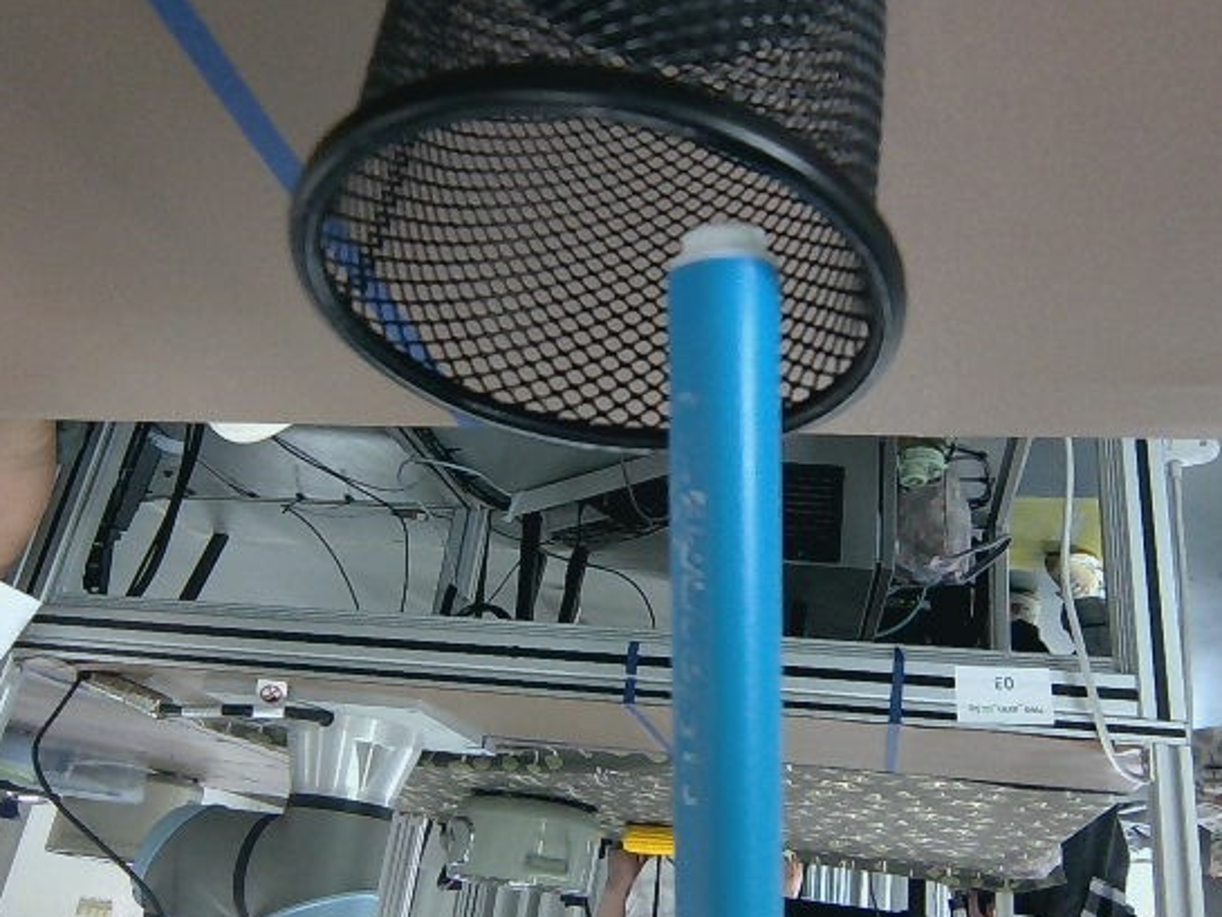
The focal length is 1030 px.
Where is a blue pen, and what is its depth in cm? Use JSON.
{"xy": [727, 635], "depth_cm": 12.1}
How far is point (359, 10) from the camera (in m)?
0.229
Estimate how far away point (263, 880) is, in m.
1.074
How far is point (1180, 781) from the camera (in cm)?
87.2
